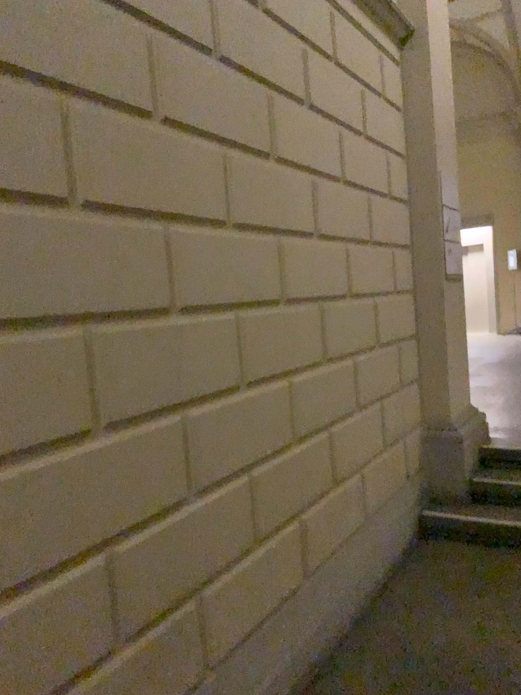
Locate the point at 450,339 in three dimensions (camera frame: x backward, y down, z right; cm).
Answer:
(-385, 0, 127)

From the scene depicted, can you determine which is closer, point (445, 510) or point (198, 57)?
point (198, 57)

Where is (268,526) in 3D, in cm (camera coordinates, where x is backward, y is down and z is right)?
(-212, 68, 3)

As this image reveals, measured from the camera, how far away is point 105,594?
4.67 feet

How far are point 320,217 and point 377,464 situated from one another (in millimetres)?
1333

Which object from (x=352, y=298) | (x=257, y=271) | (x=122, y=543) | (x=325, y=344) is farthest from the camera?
(x=352, y=298)

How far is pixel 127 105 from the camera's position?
1.55 meters

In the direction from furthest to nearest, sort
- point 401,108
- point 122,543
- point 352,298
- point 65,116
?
point 401,108 → point 352,298 → point 122,543 → point 65,116

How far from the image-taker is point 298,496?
7.59 feet

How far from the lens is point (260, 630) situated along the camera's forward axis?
2033 mm

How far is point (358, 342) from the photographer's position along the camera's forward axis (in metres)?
2.90

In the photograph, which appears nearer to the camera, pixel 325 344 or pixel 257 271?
pixel 257 271

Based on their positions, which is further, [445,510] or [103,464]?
[445,510]

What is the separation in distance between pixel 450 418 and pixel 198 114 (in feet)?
9.26

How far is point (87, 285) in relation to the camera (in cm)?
141

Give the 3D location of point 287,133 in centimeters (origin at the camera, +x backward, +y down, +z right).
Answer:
(-234, -83, 11)

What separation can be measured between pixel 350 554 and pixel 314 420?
73 cm

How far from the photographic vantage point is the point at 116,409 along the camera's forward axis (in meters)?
1.50

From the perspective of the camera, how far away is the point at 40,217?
4.27 ft

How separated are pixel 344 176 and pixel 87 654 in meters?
2.27

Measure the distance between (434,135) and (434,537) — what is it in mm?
2533

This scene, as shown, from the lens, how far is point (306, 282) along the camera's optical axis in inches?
96.1

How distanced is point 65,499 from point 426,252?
290 cm
